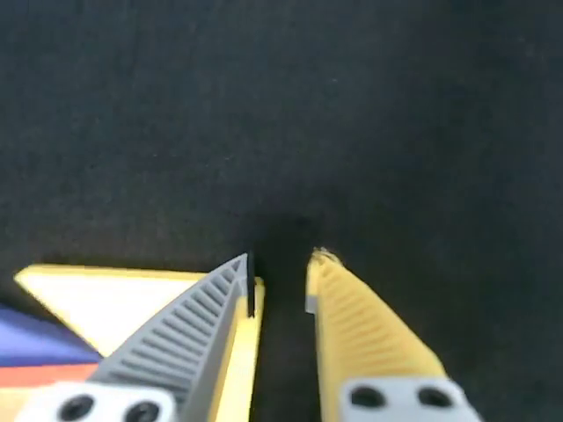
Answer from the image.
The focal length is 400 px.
**Question:** What's the depth of pixel (490, 36) in this frame? Measure in centimetres.
**Answer:** 12.1 centimetres

**Question:** What's the depth of the yellow triangle located at (114, 303) in this frame? Measure in centimetres.
**Answer:** 12.4 centimetres

**Question:** What's the depth of pixel (425, 98) in this frame? Measure in centimetres.
**Answer:** 12.2 centimetres

**Question:** What's the depth of pixel (23, 47) in this frame? Measure in centimetres.
**Answer:** 10.6 centimetres

**Question:** What's the depth of pixel (290, 54) in this frame? Measure in centimetres.
**Answer:** 11.5 centimetres

**Question:** What's the depth of pixel (417, 36) in this frame? Measure in centimetres.
**Answer:** 11.8 centimetres

